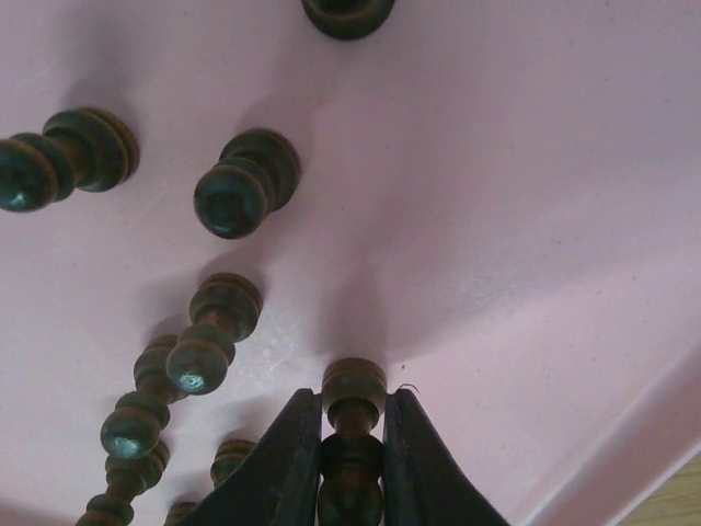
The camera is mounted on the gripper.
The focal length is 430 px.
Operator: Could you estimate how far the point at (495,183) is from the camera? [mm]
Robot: Roughly 87mm.
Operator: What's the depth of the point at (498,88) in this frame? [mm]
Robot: Roughly 79mm.
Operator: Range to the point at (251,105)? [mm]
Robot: Roughly 82mm.
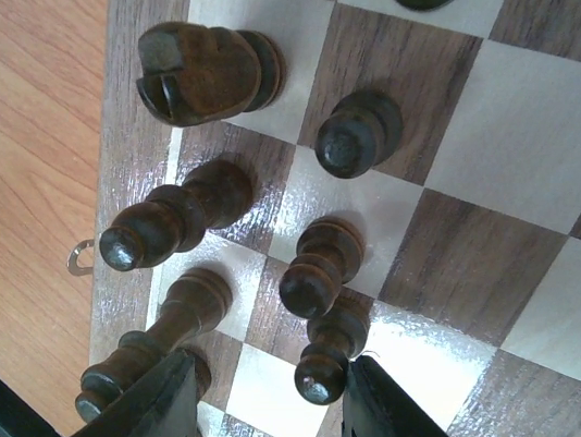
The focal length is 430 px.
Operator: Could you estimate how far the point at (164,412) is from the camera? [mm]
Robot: Roughly 70mm.
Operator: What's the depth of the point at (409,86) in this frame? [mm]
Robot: Roughly 88mm.
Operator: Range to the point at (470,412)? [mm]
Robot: Roughly 108mm.
